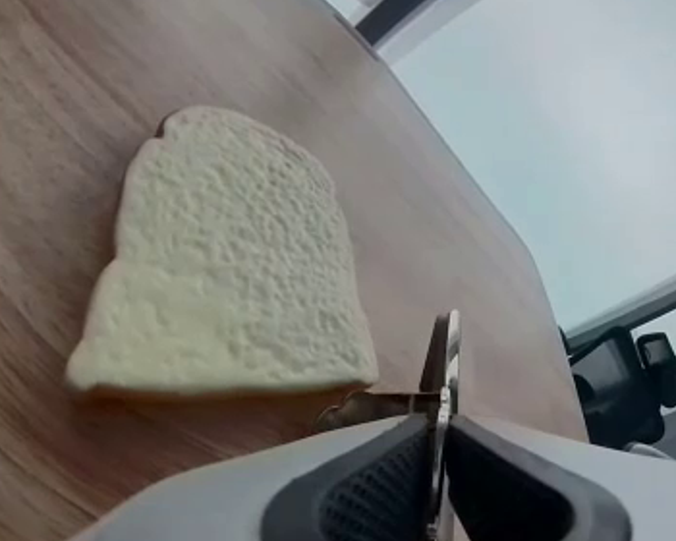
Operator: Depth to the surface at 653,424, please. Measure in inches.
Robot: 25.0 in
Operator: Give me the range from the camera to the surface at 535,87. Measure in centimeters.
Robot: 66.1 cm
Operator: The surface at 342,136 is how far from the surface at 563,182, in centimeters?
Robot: 97.2 cm
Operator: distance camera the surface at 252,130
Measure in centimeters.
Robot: 14.3 cm
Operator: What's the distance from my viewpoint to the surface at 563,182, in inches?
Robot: 31.5 in
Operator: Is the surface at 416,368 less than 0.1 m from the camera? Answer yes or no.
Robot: no
